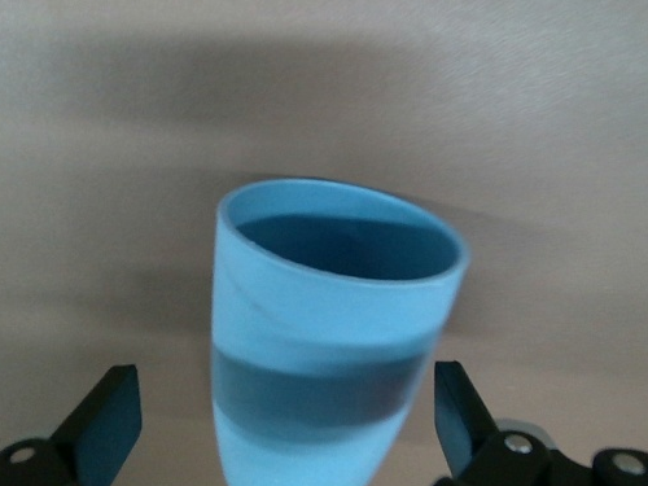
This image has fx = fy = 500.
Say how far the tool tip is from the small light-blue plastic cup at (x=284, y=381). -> ~2.7 cm.
